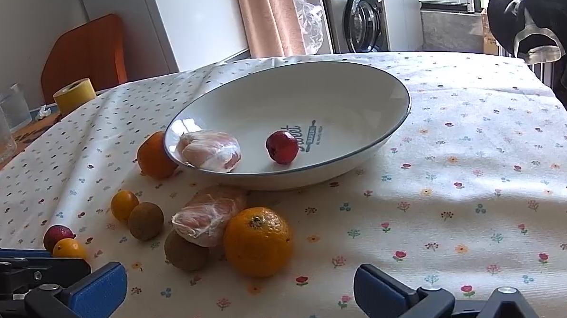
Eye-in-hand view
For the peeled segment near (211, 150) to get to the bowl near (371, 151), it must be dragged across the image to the right.
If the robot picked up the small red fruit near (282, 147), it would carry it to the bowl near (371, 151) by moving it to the right in the frame.
